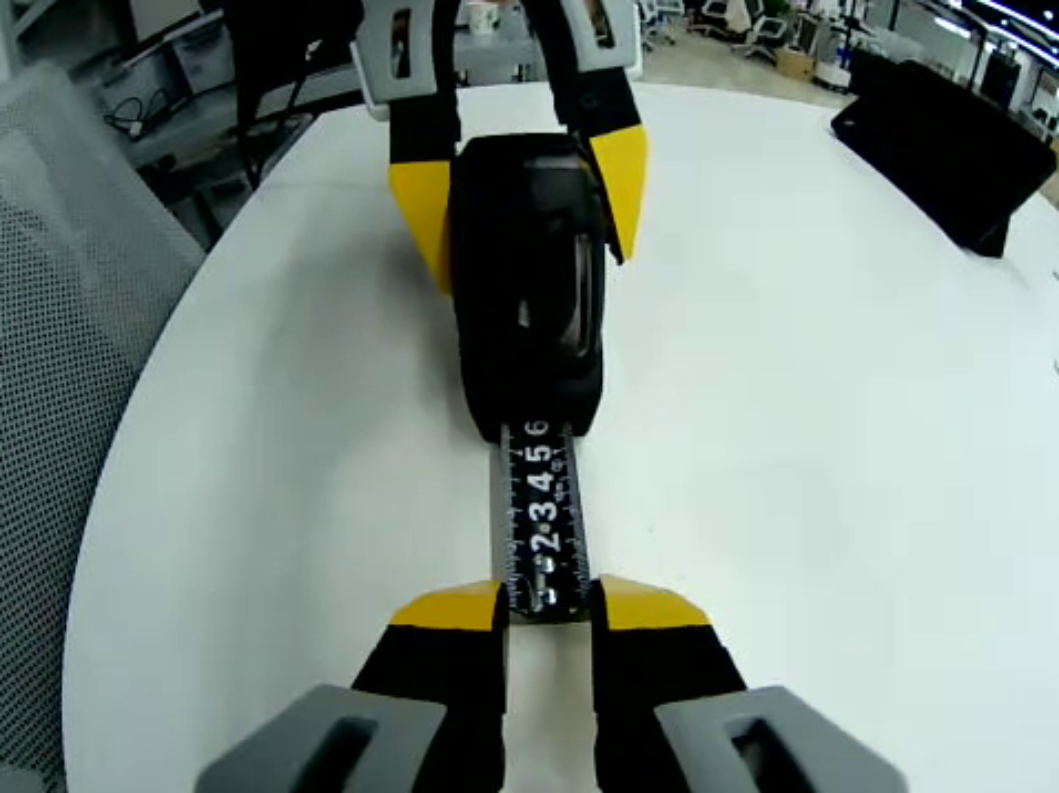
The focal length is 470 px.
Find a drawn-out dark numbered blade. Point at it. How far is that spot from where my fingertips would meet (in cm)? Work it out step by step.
Where the fingertips would meet: pixel (550, 577), depth ≈ 12.5 cm
Drawn-out dark numbered blade: pixel (546, 537), depth ≈ 12.7 cm
Ahead = object depth − fingertip depth = 12.7 − 12.5 = 0.2 cm
Right of the fingertips ≈ -0.1 cm
Down from the fingertips ≈ -1.2 cm
Distance = √(ahead² + right² + down²) = √(0.2² + (-0.1)² + (-1.2)²) = 1.2 cm
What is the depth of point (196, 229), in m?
1.214
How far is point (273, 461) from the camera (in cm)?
15.4
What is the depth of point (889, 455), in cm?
14.7
